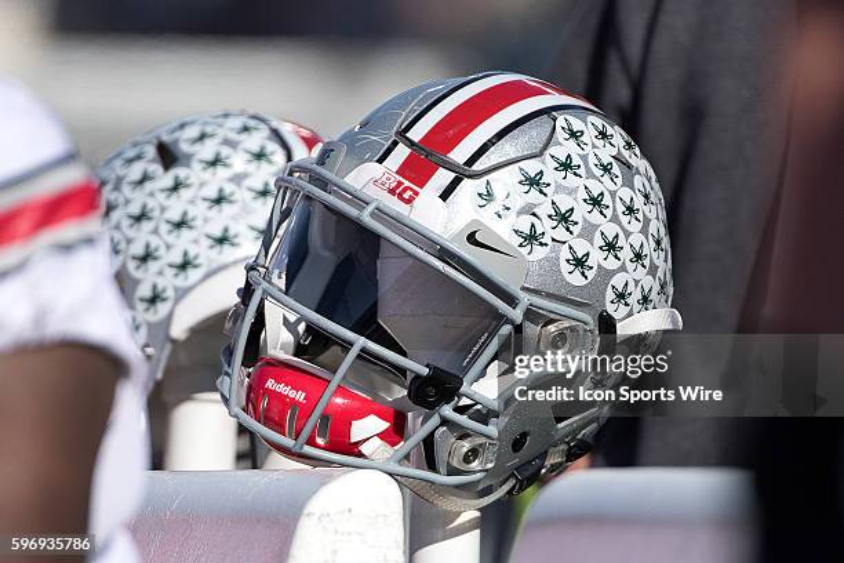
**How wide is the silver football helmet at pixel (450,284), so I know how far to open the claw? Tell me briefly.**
Looks like 0.26 m.

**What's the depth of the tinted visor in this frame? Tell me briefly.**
Maybe 1.56 m.

